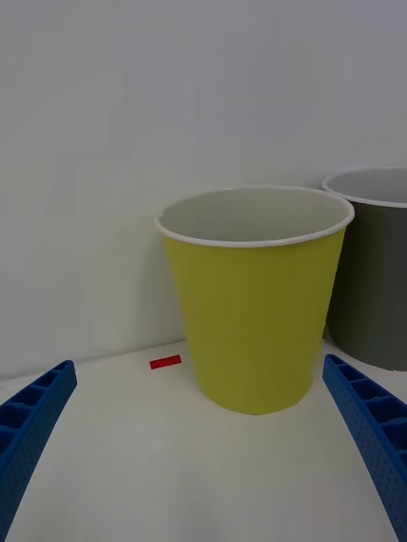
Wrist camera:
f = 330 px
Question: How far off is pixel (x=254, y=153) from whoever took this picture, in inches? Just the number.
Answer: 18

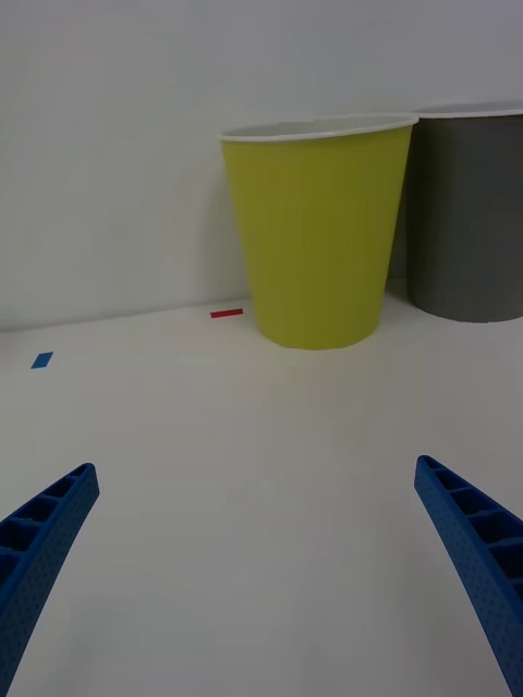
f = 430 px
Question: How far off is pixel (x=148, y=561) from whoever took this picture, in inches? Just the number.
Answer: 11

